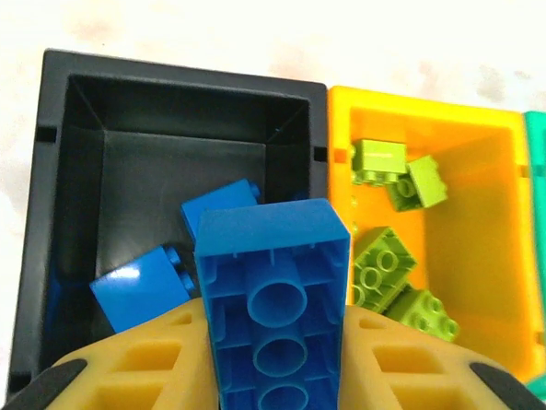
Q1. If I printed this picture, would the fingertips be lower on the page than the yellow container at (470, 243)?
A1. yes

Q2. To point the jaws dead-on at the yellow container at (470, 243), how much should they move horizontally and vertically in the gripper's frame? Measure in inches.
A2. 4.7 inches to the right, 2.2 inches down

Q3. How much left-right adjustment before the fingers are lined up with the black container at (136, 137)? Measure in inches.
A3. 3.4 inches to the left

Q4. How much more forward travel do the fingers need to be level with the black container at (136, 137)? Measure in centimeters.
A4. 14.0 centimeters

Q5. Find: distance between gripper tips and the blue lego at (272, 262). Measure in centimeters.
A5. 2.7 centimeters

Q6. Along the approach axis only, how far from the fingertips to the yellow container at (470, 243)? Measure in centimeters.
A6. 11.9 centimeters

